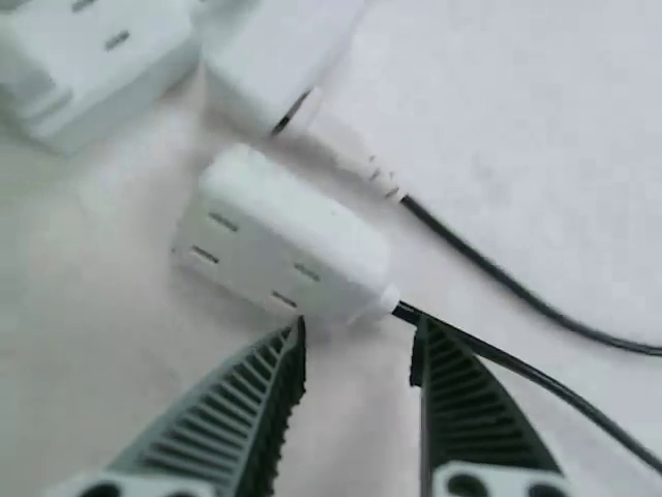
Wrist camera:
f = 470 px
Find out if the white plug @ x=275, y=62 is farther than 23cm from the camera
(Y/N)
N
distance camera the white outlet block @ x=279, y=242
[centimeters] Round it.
11cm
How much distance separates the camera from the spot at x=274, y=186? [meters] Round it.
0.10m
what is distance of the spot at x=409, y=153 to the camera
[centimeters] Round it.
13cm
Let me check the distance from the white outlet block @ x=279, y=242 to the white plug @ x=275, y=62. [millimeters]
40mm
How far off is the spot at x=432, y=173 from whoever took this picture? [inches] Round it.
5in
